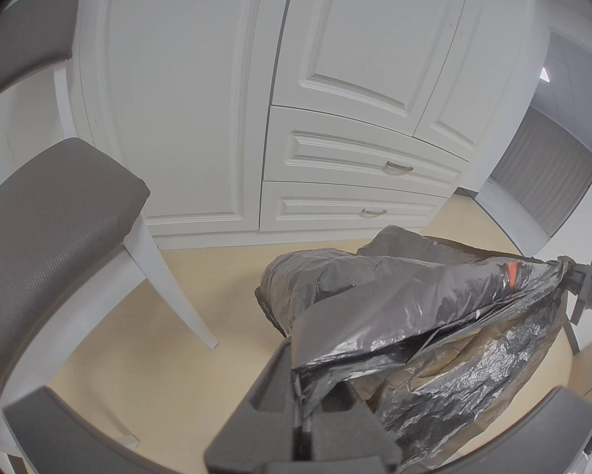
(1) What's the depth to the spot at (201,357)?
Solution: 375mm
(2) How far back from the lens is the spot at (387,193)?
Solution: 591mm
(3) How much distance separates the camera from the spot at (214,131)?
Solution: 346mm
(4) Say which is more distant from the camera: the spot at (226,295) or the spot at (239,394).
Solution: The spot at (226,295)
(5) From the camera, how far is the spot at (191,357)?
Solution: 369mm
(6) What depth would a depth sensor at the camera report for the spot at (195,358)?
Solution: 370mm
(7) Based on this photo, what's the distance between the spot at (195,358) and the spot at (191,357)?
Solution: 10mm
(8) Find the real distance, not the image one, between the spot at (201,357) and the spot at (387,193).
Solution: 729mm
